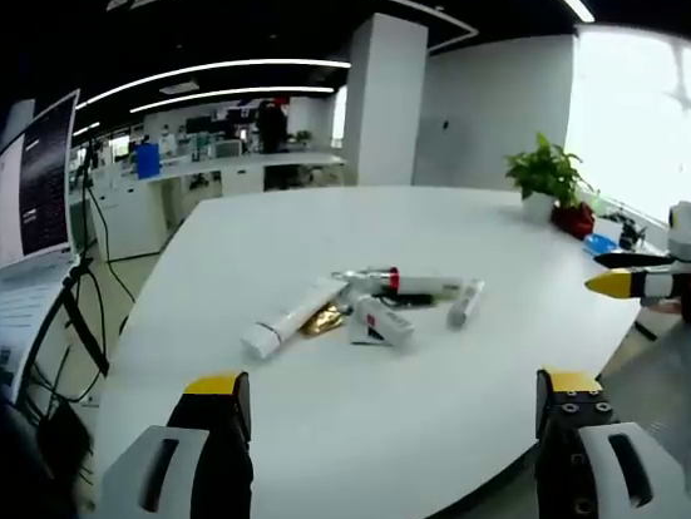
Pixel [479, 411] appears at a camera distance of 0.222 metres.
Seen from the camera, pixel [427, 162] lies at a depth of 3.409 metres.
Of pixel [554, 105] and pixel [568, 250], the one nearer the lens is pixel [568, 250].
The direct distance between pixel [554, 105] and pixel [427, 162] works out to 1.996 metres.
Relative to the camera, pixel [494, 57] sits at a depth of 1.984 metres.
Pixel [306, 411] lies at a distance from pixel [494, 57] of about 3.433 metres.
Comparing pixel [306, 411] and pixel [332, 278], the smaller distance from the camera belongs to pixel [306, 411].
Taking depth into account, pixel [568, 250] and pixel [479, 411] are 0.742 metres apart.
